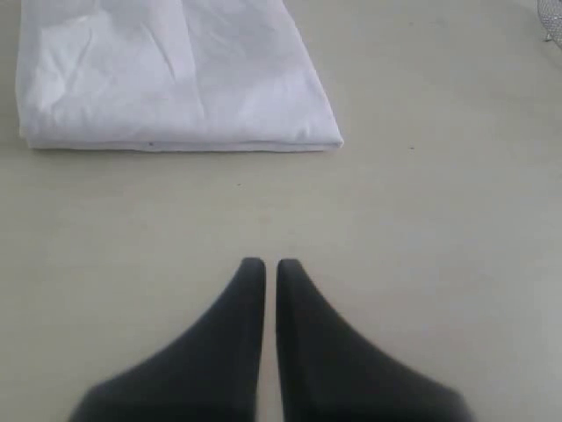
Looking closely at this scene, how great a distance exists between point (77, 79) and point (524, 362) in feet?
1.150

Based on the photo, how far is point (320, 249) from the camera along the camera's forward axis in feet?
1.002

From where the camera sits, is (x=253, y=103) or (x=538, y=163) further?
(x=538, y=163)

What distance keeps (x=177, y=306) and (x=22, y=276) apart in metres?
0.086

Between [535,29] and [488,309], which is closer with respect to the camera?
[488,309]

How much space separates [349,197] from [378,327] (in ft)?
0.341

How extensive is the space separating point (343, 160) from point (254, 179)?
8.5 cm

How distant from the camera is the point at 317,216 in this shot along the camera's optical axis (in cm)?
32.2

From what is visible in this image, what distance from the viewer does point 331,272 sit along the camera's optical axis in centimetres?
29.6

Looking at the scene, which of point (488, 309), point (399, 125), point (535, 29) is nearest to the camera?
point (488, 309)

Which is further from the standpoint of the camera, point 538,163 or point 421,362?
point 538,163

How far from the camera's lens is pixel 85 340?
23.1 cm

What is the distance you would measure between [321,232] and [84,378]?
0.172 meters

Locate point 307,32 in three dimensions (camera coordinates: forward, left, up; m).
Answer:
(0.468, -0.031, 0.171)

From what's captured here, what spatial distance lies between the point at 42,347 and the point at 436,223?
28.4cm

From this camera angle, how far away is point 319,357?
0.064 m

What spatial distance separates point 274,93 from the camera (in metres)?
0.352

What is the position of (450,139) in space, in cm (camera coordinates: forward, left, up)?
(42.4, -16.7, 5.1)

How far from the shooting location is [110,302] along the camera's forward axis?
24.6 cm

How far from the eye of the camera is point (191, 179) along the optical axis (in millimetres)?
312

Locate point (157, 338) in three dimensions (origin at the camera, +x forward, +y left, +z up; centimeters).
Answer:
(24.1, 6.7, -8.1)

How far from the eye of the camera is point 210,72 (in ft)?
1.127

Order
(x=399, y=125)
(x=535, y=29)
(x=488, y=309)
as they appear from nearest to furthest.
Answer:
(x=488, y=309)
(x=399, y=125)
(x=535, y=29)
